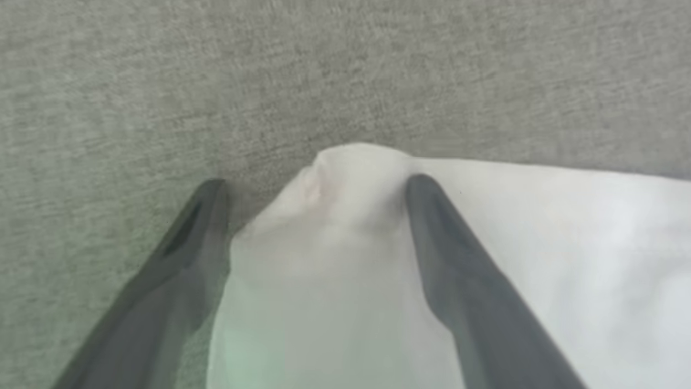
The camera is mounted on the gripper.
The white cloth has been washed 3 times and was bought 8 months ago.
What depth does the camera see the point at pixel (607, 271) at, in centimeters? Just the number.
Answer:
12.2
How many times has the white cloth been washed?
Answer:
3 times
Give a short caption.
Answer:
Gripper at a white cloth's corner
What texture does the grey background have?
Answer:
fine woven, fabric-like
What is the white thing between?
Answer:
fingers
